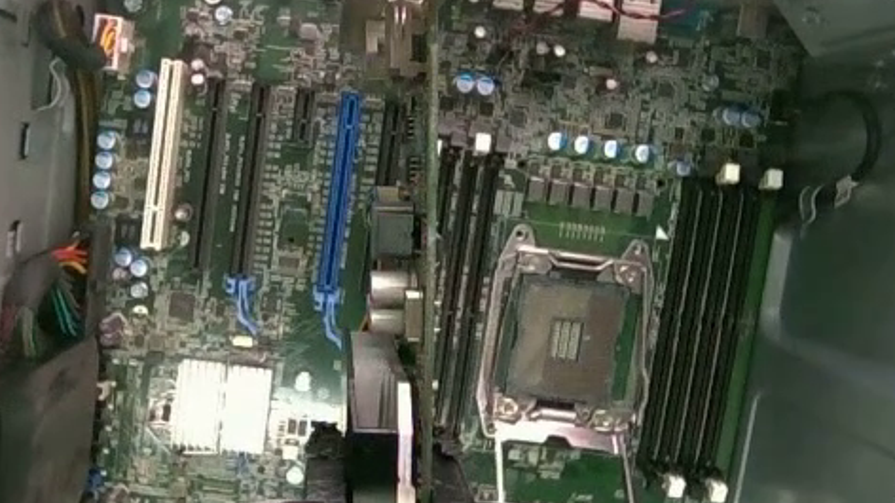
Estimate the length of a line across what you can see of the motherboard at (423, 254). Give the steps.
True size ≈ 30.8 cm
Edge pixels: (114, 251), (766, 259)
Size in the image = √((766 − 114)² + (259 − 251)²) = 652 px
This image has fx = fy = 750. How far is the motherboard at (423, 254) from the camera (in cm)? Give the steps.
Depth = focal length × true size ÷ size in the image = 750 × 30.8 ÷ 652 = 35.4 cm
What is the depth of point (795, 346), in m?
0.327
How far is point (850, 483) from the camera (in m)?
0.282
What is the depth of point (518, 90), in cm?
34.6
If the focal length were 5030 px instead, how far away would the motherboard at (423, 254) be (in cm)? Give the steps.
Depth = focal length × true size ÷ size in the image = 5030 × 30.8 ÷ 652 = 237.6 cm
